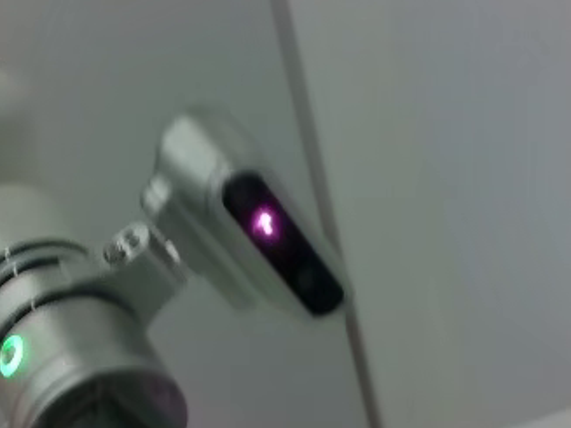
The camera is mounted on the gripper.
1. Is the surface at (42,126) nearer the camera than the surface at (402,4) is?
no
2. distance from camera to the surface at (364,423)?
144 centimetres
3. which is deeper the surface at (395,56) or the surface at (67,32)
the surface at (67,32)
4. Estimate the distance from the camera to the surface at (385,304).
120 centimetres
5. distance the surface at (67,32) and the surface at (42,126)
12 centimetres
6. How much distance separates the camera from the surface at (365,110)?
106 centimetres
